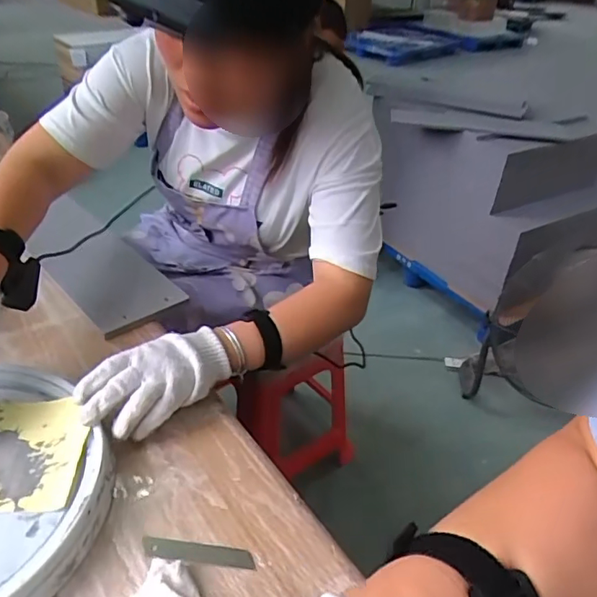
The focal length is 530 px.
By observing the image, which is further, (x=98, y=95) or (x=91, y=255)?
(x=91, y=255)

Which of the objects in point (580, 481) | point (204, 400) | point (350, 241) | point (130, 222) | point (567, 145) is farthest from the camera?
point (567, 145)

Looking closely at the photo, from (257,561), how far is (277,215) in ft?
1.603

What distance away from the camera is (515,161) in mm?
1774

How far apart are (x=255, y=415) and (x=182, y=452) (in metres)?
0.971

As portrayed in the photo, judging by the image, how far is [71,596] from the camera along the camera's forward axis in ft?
1.393

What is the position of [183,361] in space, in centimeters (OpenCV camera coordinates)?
(-12.2, 6.7, 55.8)

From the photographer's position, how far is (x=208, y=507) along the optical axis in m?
0.494

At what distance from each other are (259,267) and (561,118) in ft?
6.144

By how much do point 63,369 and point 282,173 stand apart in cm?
38.9

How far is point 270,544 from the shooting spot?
0.465 meters

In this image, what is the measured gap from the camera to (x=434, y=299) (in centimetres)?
244.9

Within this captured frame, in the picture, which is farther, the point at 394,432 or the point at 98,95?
the point at 394,432

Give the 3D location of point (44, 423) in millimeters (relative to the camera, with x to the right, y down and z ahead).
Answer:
(-260, 128, 538)

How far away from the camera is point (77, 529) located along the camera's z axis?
0.442 m

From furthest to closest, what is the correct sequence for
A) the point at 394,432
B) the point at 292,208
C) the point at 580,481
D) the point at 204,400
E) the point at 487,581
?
the point at 394,432, the point at 292,208, the point at 204,400, the point at 580,481, the point at 487,581

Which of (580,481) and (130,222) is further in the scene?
(130,222)

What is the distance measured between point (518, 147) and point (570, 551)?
2152mm

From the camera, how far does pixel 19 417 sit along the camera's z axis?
1.797ft

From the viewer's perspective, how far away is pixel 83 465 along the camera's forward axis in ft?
1.622

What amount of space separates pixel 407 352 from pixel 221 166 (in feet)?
4.929

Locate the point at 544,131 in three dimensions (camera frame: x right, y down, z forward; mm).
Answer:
(1025, -697, 2198)

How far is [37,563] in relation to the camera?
0.418m
